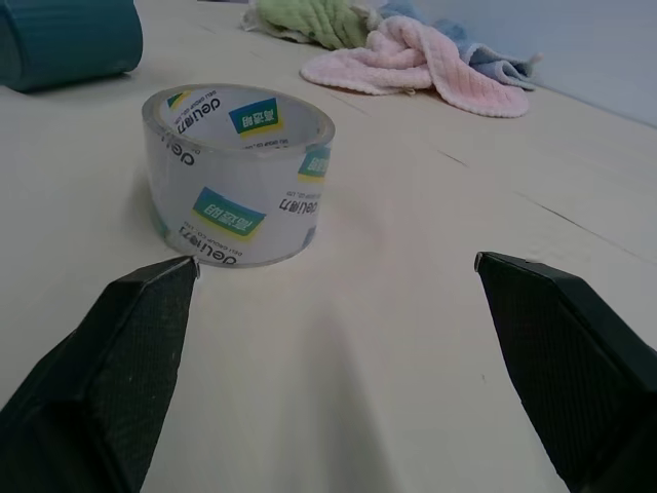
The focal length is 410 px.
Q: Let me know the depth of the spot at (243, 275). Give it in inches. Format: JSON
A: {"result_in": 7.4}
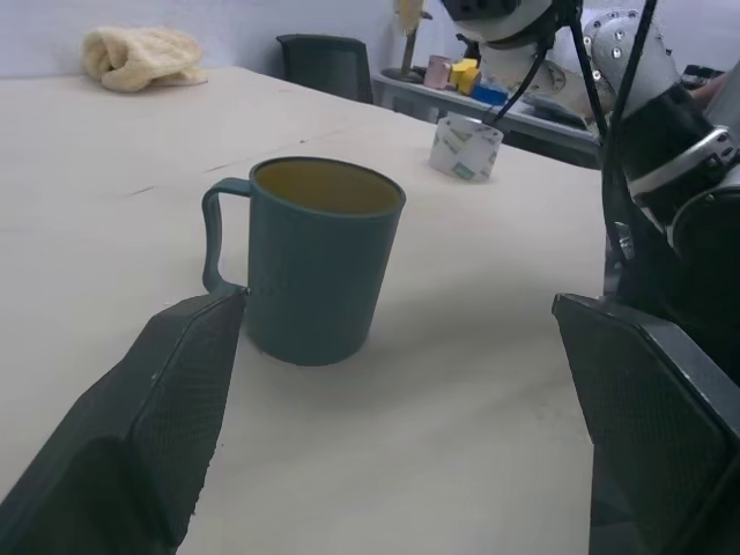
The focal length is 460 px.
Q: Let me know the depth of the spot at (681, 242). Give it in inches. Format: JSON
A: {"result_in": 11.2}
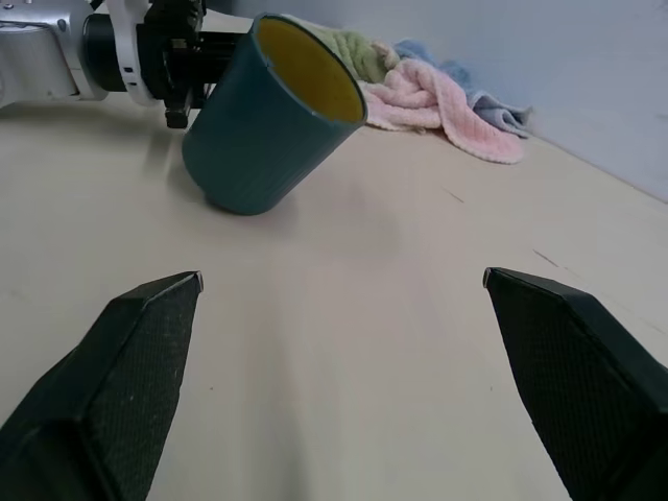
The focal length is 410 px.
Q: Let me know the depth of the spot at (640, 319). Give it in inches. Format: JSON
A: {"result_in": 12.5}
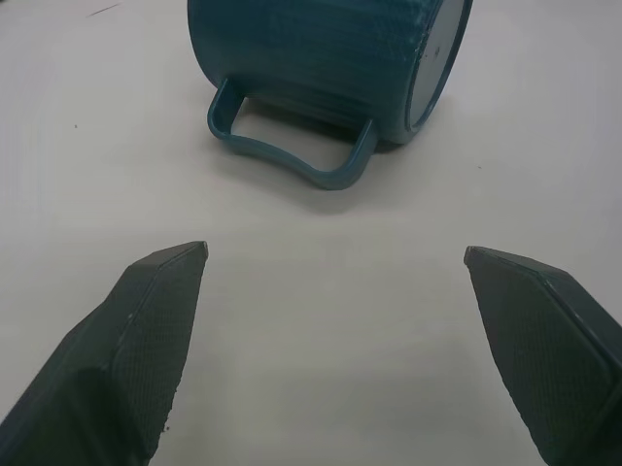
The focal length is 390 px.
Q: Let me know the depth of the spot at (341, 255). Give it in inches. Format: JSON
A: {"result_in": 5.4}
